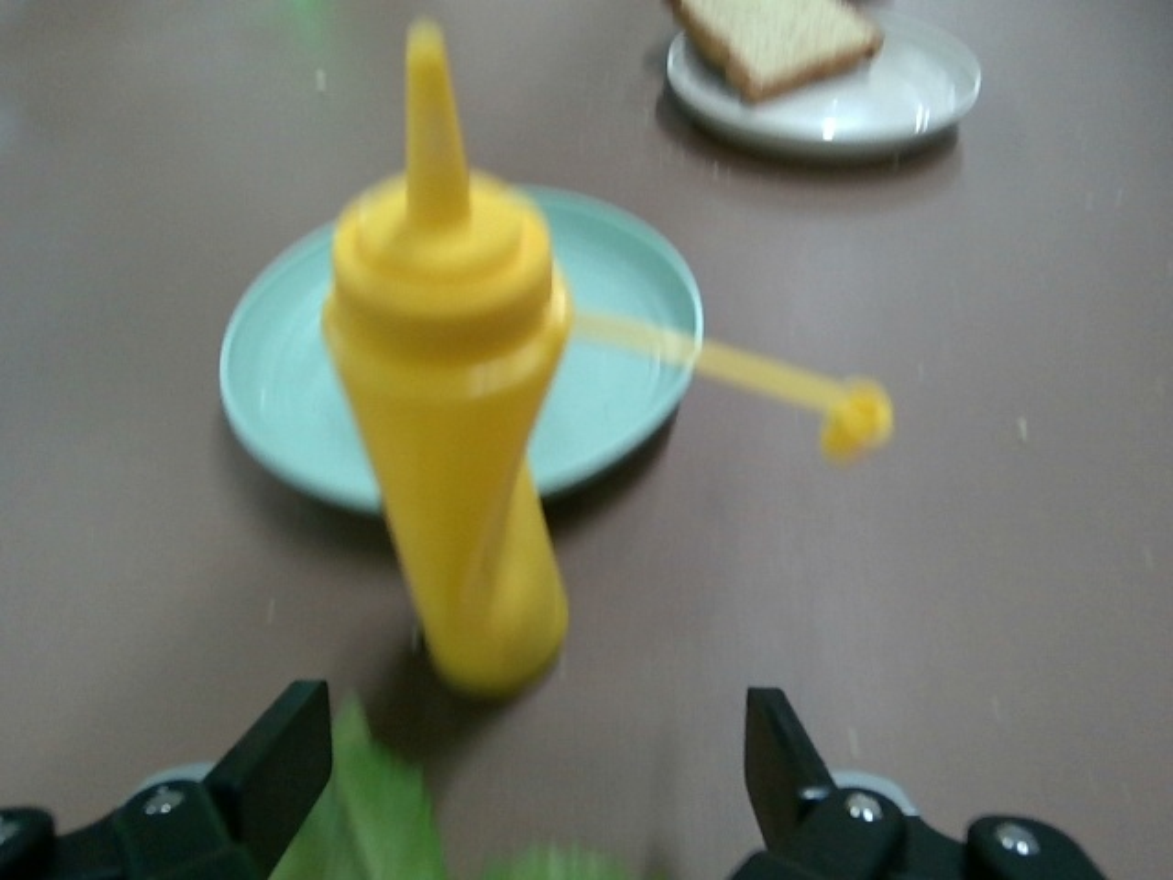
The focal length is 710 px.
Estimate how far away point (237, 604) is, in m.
0.236
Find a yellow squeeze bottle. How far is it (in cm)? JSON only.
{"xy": [446, 312], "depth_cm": 10.8}
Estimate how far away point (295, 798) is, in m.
0.133
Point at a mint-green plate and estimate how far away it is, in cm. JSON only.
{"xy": [613, 395], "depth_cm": 28.4}
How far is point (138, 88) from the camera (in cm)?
51.3
